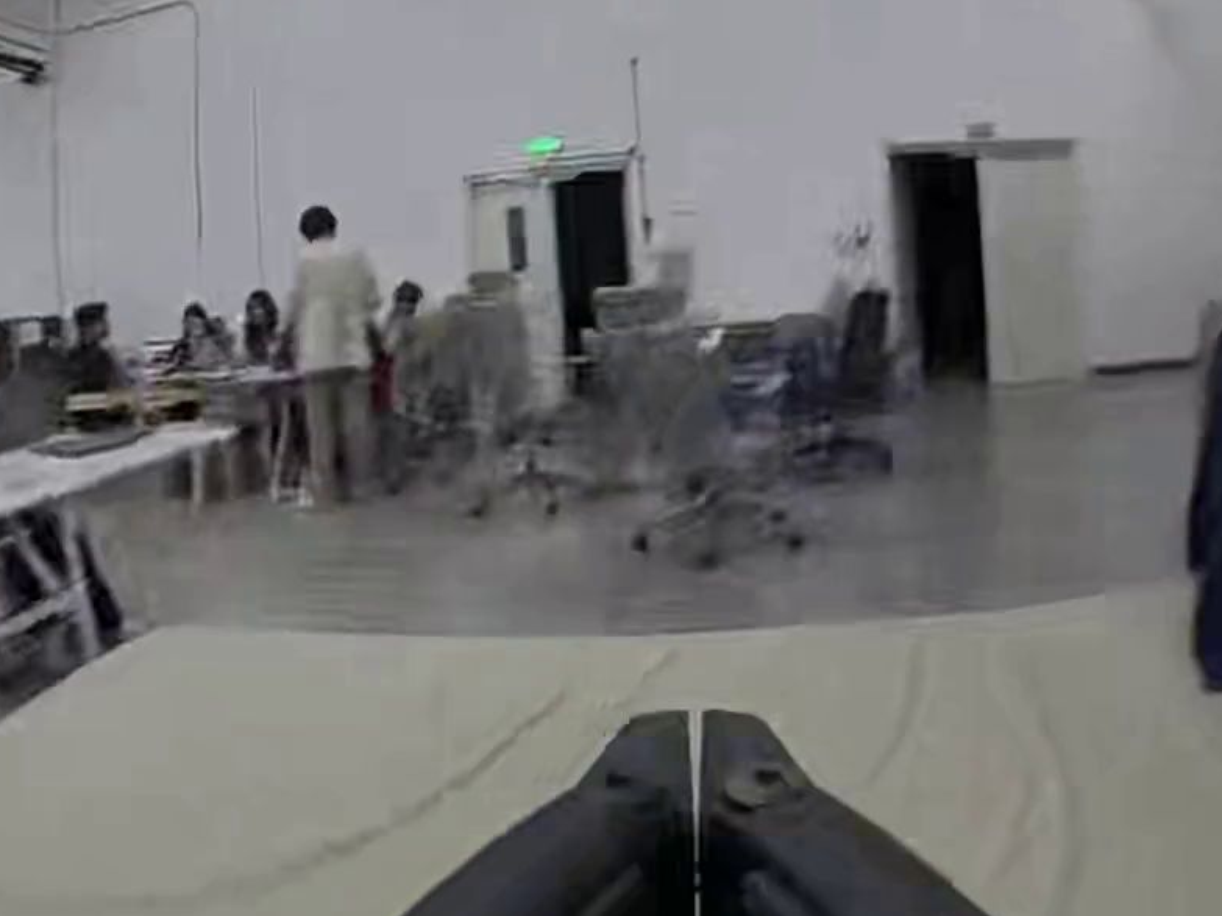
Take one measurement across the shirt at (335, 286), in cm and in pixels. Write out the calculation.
Actual span: about 72.9 cm
Opposite edges: (335, 239), (335, 369)
Span in the image = 369 - 239 = 130 px
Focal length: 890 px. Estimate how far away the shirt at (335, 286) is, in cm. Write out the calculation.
Distance from the camera = focal length * actual span / span in the image = 890 * 72.9 / 130 = 499.1 cm
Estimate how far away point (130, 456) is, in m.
1.980
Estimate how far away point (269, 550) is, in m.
3.852
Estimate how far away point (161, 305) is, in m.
7.451
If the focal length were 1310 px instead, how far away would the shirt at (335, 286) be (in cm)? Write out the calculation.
Distance from the camera = focal length * actual span / span in the image = 1310 * 72.9 / 130 = 734.6 cm
